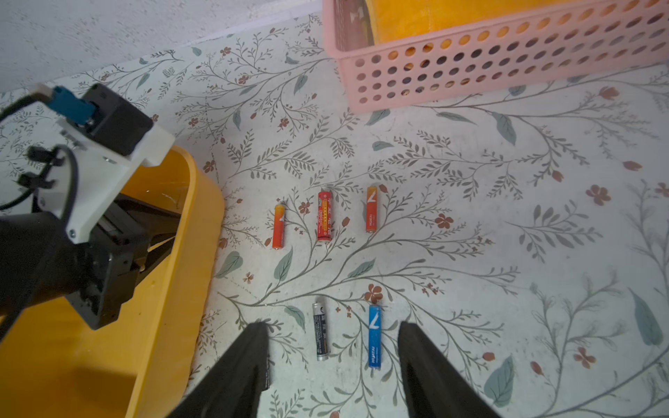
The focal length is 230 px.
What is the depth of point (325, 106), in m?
0.295
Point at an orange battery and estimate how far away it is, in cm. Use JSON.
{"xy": [279, 211], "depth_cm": 24.9}
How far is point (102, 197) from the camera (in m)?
0.160
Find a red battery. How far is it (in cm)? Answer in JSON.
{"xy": [324, 196], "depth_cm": 24.0}
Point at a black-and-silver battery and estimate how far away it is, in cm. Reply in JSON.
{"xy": [319, 311], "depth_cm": 20.9}
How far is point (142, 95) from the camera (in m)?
0.380
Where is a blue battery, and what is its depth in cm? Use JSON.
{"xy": [375, 311], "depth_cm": 20.0}
